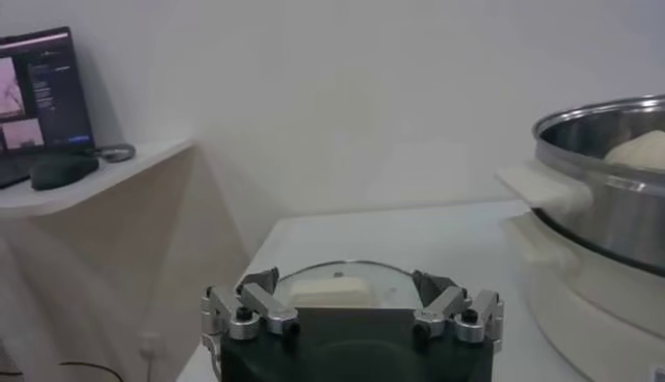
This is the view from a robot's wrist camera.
Operator: distance from camera to the spot at pixel (157,153) (millimetres)?
Robot: 646 millimetres.
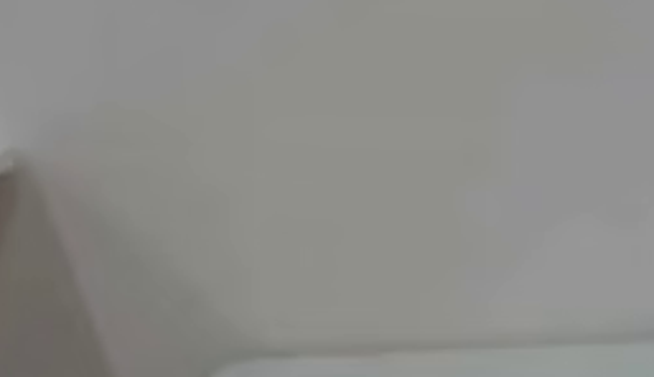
Operator: distance from camera to the spot at pixel (360,166) (millimetres)?
Robot: 688 millimetres.
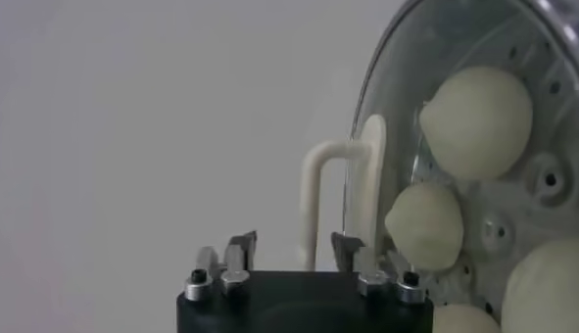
Operator: distance from camera to the spot at pixel (262,81) (millimetres)?
Robot: 539 millimetres.
